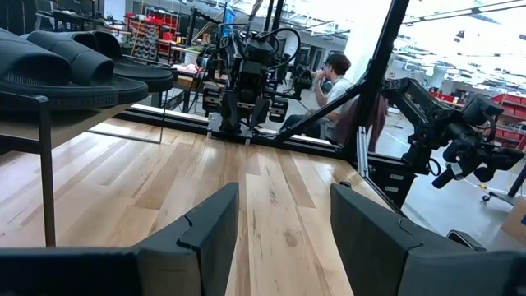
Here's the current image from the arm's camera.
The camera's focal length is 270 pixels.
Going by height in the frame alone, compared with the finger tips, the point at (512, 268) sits lower.
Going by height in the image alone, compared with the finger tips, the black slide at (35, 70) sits higher.
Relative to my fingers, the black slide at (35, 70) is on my left.
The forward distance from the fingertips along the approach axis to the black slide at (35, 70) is 13.9 cm.
